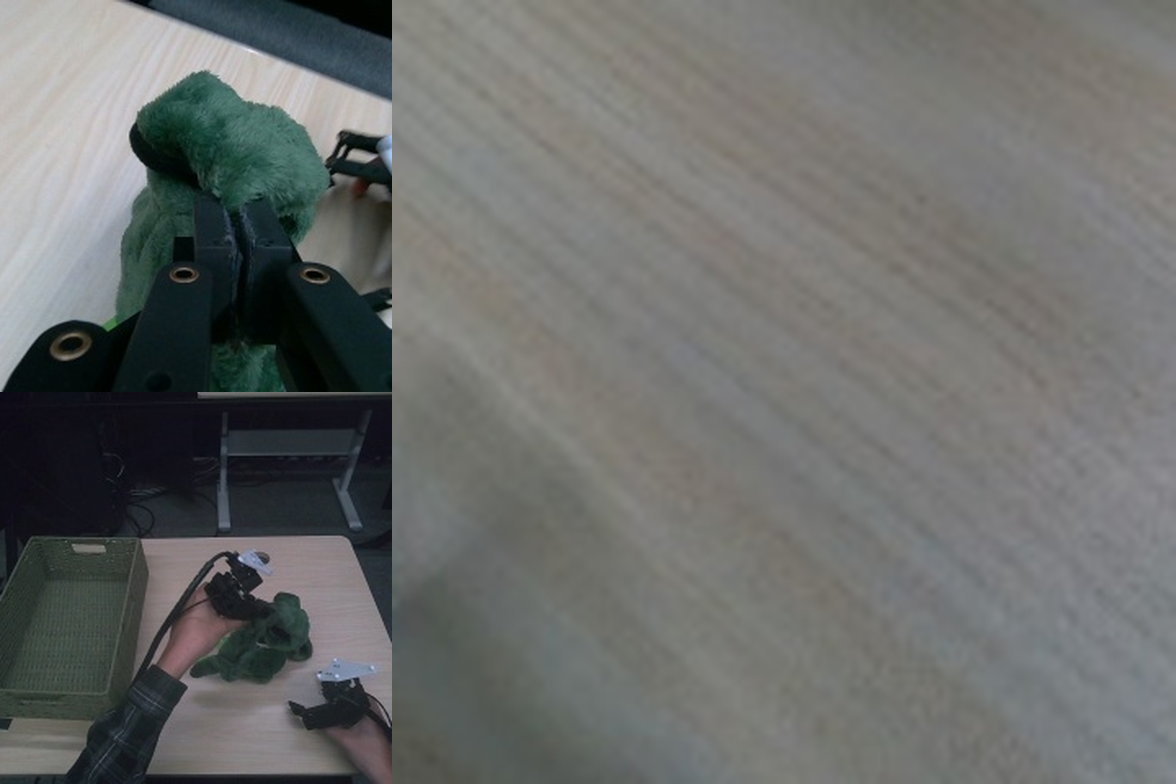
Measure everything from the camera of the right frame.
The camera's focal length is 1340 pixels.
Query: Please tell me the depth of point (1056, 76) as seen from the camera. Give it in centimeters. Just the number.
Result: 11.9
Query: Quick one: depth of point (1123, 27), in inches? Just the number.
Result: 4.7
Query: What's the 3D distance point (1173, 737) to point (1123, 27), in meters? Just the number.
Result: 0.064
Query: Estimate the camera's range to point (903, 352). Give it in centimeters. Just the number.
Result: 10.9
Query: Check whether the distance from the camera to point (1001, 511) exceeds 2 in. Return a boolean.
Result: true
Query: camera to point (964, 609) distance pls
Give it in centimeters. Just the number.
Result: 10.0
